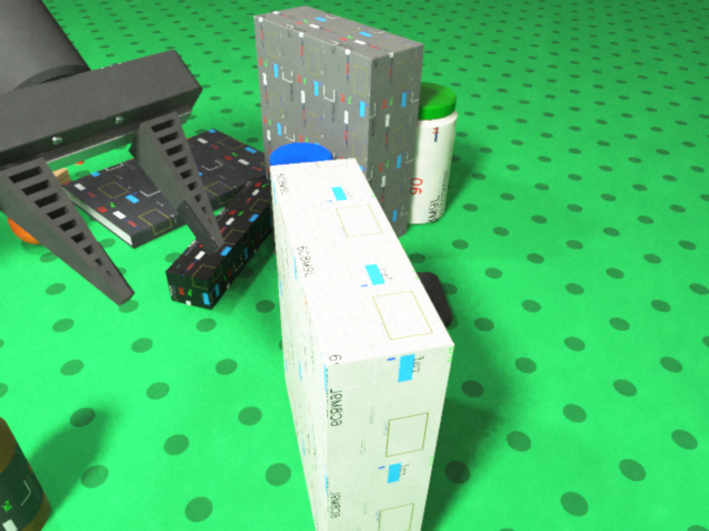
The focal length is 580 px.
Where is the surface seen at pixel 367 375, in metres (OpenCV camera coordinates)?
(0.005, 0.045, 0.237)

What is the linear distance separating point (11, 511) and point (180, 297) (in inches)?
9.07

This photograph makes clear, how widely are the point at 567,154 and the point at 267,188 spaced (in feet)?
1.408

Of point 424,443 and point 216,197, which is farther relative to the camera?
point 216,197

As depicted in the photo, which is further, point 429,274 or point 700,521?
point 429,274

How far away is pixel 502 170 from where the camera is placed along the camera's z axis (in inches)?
30.06

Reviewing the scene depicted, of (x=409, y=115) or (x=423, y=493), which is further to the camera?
(x=409, y=115)

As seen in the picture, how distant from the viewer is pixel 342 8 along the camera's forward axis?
1.390 m

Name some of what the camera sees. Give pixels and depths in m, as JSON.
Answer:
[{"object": "box", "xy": [225, 266], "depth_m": 0.544}, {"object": "book", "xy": [143, 205], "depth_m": 0.645}]

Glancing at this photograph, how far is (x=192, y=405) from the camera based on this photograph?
0.450 m

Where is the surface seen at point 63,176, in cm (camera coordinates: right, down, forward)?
(-34.6, -10.6, 69.5)

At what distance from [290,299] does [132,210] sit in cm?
37.2

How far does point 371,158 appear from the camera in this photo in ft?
1.774

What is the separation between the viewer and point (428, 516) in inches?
15.08

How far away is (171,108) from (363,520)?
0.251 meters

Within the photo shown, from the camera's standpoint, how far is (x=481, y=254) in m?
0.615

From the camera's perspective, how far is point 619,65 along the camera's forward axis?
110.8 centimetres

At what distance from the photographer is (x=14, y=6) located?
0.284 meters
